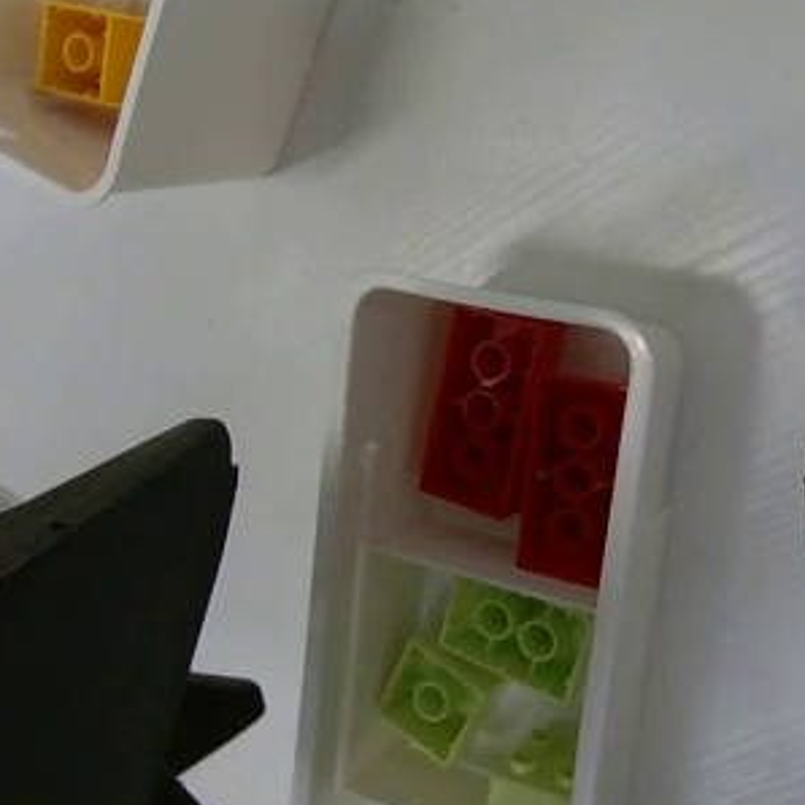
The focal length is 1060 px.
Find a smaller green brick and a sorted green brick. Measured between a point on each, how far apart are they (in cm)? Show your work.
Smaller green brick: at (528, 798), depth ≈ 32.9 cm
Sorted green brick: at (517, 636), depth ≈ 34.7 cm
Gap across the image ≈ 4.6 cm
Depth gap = 34.7 - 32.9 = 1.8 cm
Distance = √(gap across the image² + depth gap²) = √(4.6² + 1.8²) = 4.9 cm
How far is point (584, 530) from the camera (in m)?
0.328
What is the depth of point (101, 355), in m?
0.430
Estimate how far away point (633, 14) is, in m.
0.333
